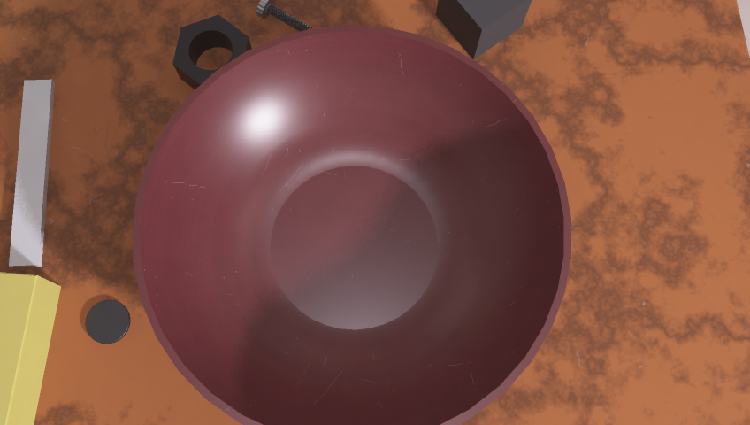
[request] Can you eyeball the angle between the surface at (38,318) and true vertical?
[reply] 0 degrees
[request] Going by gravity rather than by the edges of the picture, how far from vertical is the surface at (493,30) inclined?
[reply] 0 degrees
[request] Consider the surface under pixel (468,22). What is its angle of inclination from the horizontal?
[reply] 90 degrees
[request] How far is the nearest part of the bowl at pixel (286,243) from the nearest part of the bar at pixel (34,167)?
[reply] 6.5cm
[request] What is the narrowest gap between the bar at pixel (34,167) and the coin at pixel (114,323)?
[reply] 3.1cm
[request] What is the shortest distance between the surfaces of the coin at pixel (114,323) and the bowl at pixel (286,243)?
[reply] 3.7cm
